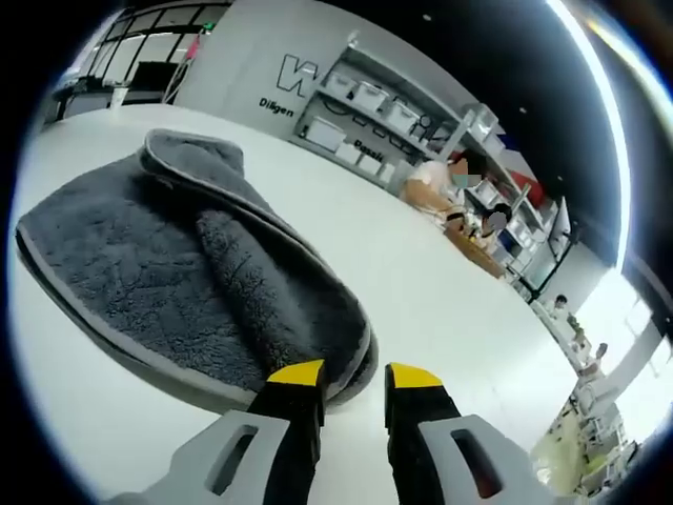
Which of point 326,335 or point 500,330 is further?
point 500,330

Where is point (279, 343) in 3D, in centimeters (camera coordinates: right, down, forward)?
(-3.7, 4.3, 10.7)

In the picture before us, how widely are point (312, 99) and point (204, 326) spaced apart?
9.192ft

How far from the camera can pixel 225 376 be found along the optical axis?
3.40 inches

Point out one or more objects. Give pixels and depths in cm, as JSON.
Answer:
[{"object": "towel", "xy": [188, 274], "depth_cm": 11.9}]

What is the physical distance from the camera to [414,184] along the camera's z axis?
122.1 cm

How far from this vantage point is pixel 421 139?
2.54 metres

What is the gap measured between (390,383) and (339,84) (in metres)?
2.42

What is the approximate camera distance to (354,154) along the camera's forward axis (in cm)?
218.6

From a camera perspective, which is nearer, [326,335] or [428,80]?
[326,335]

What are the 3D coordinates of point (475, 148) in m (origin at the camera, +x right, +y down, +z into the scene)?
(1.677, -1.494, 2.342)

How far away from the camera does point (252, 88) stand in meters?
1.85

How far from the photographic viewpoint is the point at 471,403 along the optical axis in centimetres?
16.9

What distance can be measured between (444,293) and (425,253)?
0.543ft

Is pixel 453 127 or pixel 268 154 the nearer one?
pixel 268 154

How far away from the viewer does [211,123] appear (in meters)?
0.58

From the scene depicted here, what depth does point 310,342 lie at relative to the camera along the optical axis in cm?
11.5

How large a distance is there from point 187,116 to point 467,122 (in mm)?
2590
